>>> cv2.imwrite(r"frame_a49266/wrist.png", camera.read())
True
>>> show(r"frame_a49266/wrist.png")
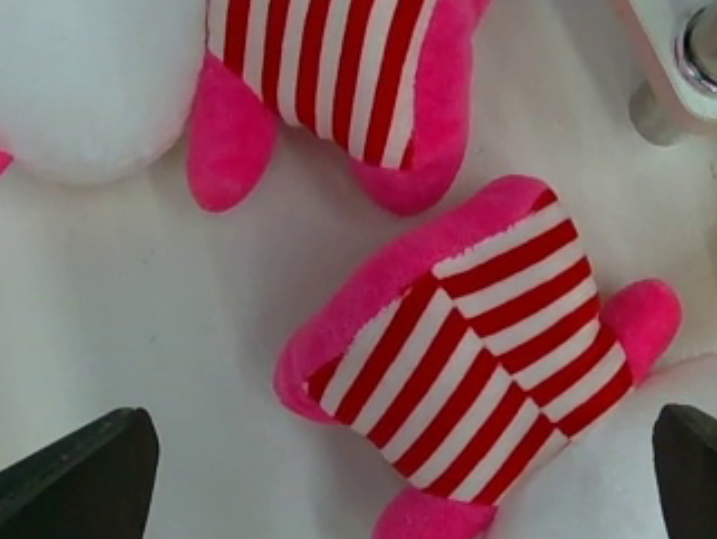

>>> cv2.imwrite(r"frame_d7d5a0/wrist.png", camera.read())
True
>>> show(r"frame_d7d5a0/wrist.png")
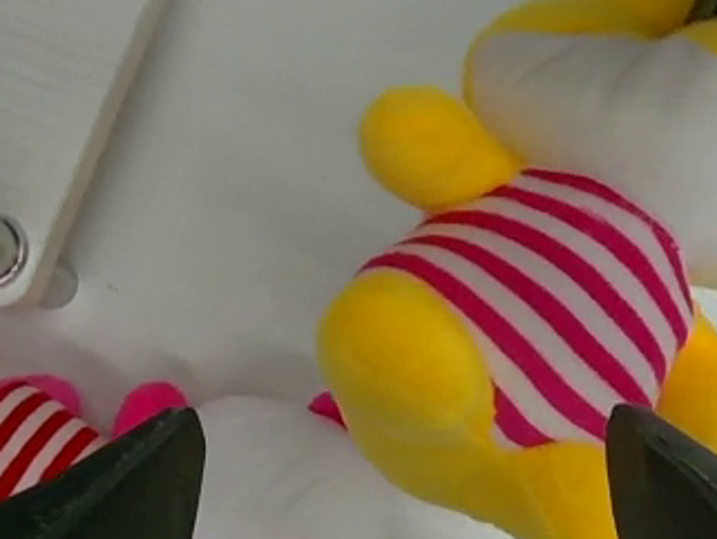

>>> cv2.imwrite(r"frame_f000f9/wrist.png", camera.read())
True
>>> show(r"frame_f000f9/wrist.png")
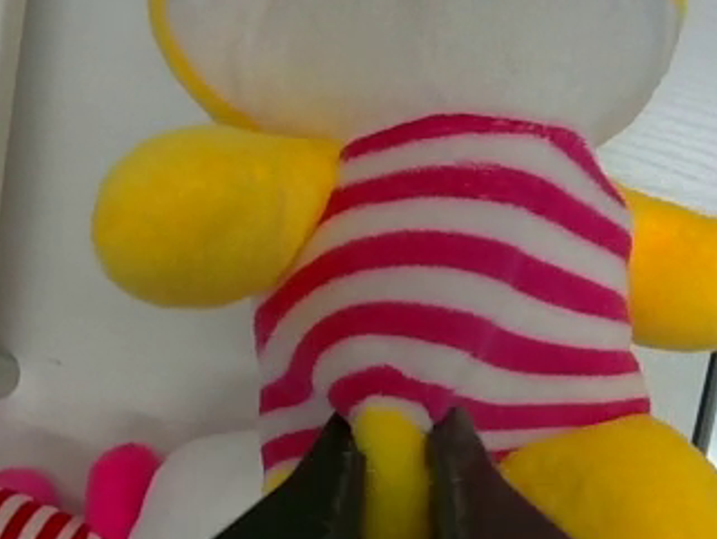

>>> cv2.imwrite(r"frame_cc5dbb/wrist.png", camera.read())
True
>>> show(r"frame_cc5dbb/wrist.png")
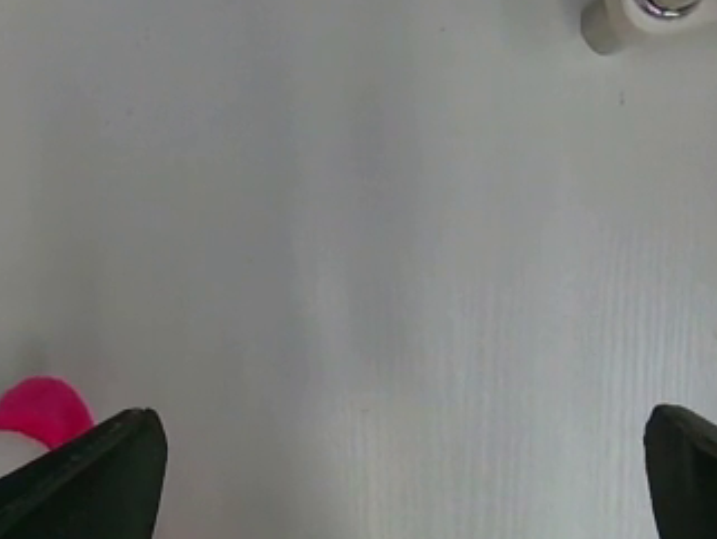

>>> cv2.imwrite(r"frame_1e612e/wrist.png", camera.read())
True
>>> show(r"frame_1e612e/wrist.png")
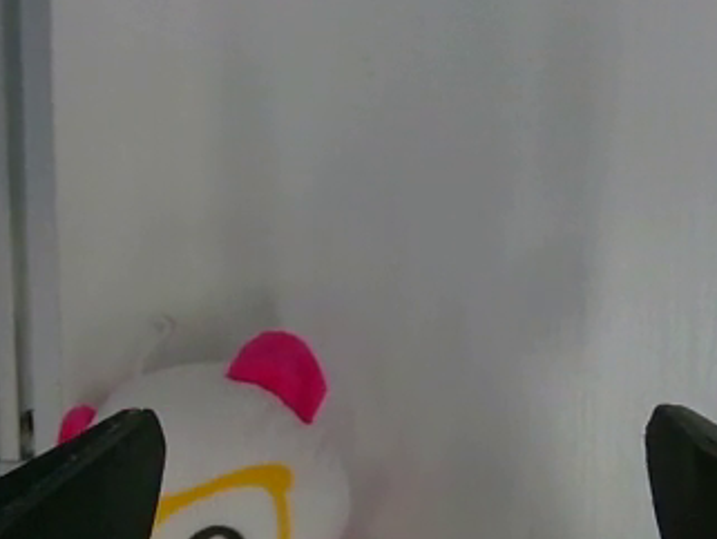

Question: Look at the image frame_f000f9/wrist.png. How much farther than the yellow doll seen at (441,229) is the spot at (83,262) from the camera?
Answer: ~25.6 cm

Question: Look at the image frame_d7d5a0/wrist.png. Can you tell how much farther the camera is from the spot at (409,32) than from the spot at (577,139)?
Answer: ~20.6 cm

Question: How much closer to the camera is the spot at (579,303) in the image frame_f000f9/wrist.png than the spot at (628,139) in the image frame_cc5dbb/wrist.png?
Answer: 24.0 cm

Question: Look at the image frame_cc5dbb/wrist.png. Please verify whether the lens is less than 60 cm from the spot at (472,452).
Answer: yes

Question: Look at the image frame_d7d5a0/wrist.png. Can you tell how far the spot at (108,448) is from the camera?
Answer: ~12.2 cm

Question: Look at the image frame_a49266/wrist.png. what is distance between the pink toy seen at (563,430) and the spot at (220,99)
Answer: ~14.3 cm

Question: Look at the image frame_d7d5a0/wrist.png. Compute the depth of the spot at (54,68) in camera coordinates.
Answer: ~36.0 cm

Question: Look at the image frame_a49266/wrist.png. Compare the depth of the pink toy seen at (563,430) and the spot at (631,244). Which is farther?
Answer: the spot at (631,244)

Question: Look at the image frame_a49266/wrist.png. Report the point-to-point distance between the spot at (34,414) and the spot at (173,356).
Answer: ~5.4 cm

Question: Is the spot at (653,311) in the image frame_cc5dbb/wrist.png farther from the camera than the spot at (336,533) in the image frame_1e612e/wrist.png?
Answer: yes

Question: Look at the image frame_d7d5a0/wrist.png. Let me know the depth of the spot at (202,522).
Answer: ~30.1 cm

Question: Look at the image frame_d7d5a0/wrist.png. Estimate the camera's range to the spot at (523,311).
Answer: ~20.4 cm

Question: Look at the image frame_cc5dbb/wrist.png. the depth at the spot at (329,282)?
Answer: ~37.3 cm

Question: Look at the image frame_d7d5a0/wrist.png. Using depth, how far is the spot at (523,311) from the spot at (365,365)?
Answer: ~4.0 cm

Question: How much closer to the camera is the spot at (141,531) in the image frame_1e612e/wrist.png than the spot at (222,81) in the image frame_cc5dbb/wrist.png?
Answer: 23.3 cm

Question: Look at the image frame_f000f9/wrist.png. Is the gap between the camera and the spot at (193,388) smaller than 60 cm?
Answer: yes

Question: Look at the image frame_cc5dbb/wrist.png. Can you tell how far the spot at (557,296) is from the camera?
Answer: ~38.2 cm

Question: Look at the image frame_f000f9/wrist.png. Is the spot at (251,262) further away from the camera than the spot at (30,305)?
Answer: no

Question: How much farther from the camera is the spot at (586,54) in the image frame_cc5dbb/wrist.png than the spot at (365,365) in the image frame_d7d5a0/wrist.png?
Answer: 19.1 cm

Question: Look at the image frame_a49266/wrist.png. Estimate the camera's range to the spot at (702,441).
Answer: ~12.2 cm

